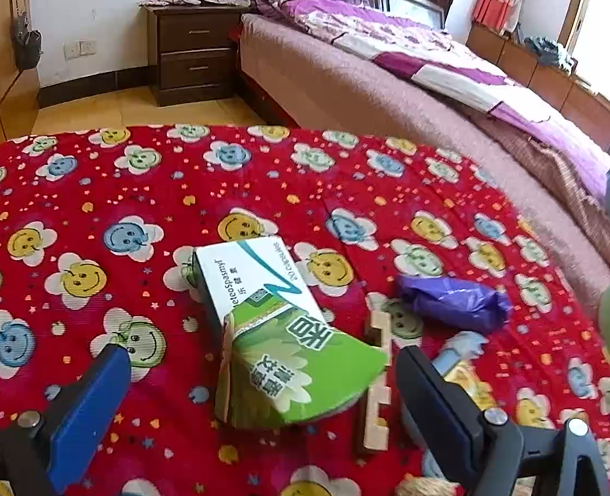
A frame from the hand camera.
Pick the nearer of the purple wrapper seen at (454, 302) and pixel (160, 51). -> the purple wrapper seen at (454, 302)
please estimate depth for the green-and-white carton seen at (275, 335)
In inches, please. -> 5.0in
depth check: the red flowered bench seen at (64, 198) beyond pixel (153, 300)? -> yep
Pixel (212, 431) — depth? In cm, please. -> 12.4cm
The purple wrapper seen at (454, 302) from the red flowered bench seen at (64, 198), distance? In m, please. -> 0.268m
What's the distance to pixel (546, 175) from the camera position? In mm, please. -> 641mm
